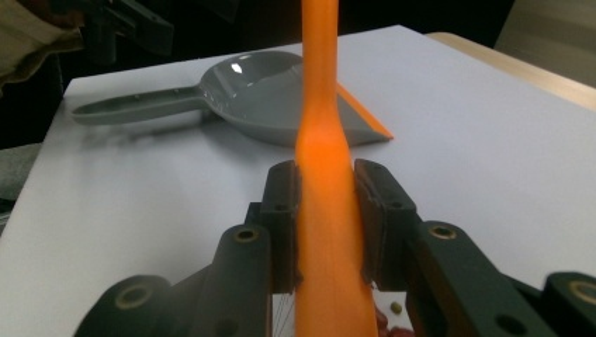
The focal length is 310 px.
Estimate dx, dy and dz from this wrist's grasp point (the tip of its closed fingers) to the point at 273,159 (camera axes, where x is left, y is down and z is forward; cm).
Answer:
(2.9, -1.4, 14.0)

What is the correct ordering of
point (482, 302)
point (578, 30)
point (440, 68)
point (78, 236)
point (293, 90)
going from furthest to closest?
point (578, 30) > point (440, 68) > point (293, 90) > point (78, 236) > point (482, 302)

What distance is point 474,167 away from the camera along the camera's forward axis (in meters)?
0.24

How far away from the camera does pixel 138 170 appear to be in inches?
9.78

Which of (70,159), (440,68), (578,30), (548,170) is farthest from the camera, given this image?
(578,30)

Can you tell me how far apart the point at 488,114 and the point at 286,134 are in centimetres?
20.3

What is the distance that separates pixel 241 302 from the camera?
1.98 inches

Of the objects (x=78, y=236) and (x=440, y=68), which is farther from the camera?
(x=440, y=68)

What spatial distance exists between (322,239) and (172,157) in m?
0.21

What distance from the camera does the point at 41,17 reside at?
25.4 centimetres

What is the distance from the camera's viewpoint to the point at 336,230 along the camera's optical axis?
3.23 inches

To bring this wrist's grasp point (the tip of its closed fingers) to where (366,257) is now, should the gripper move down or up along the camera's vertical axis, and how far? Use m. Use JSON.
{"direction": "down", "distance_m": 0.017}

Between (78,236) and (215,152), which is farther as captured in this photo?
(215,152)

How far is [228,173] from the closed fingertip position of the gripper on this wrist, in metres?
0.14

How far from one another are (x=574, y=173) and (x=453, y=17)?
0.99m

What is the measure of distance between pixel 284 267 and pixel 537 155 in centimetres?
26.2

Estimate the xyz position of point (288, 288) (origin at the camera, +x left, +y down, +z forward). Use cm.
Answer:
(0.2, 3.0, 7.6)

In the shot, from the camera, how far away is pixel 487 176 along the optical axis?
0.23m

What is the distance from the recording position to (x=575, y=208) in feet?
0.66

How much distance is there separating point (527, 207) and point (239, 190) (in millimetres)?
199

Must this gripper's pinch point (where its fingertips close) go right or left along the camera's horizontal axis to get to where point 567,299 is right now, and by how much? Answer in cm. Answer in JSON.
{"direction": "right", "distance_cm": 3.7}

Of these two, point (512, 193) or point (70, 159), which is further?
point (70, 159)

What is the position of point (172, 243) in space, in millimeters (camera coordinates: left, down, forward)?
(79, 48, 192)

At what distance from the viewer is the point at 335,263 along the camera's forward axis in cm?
7.7

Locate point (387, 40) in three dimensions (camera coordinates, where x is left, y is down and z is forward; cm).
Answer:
(-13.7, -19.5, 46.3)

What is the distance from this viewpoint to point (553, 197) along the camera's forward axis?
0.21 m

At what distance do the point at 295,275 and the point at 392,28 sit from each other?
51.8cm
